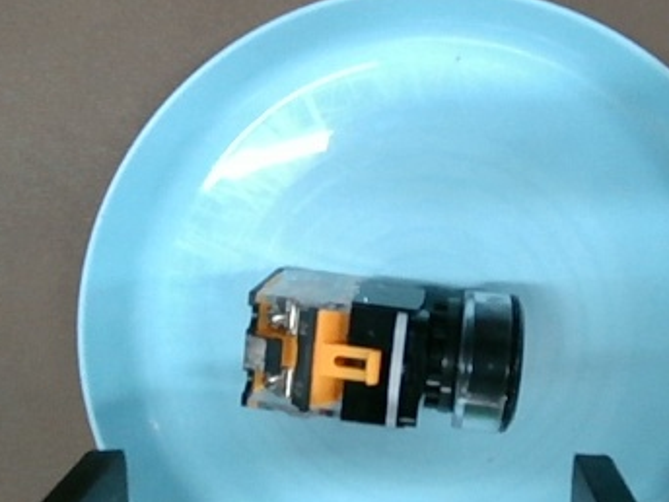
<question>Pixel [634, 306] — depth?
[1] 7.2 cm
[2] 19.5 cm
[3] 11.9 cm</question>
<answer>2</answer>
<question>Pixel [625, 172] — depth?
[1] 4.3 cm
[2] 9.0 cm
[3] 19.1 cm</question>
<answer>3</answer>
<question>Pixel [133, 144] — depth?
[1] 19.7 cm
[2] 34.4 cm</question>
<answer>1</answer>
